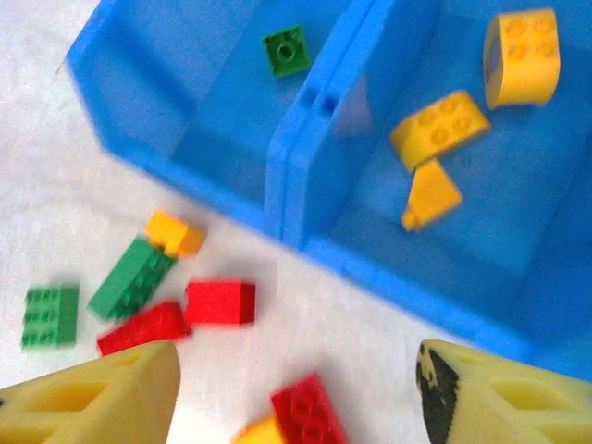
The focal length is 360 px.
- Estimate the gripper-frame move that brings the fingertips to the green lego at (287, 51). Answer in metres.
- 0.006 meters left; 0.068 meters up; 0.247 meters forward.
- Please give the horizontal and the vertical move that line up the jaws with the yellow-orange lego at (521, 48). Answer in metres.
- 0.140 meters right; 0.071 meters up.
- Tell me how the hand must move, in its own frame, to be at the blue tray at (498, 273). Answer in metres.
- 0.133 meters right; 0.061 meters down; 0.130 meters forward.
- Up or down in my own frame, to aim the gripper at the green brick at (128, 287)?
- Down.
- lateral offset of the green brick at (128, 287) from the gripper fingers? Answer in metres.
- 0.120 meters left.
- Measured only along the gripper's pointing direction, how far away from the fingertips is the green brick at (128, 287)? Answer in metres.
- 0.144 meters.
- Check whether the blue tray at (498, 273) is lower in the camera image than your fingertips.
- No.
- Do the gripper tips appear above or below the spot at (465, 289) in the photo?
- Below.
